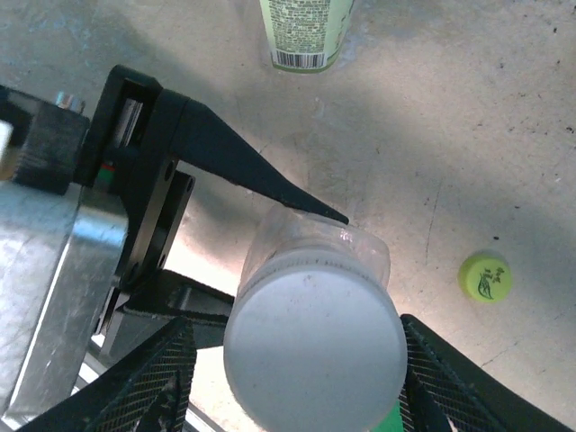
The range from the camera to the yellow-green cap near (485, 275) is 8.8 in.
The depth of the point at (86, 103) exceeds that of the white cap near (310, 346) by 6.6 in.
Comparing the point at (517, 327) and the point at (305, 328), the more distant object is the point at (517, 327).
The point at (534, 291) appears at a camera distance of 9.2 in.
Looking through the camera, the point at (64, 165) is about 2.6 in away.
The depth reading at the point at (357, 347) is 2.9 in.
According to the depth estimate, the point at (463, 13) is 9.1 in from the camera.
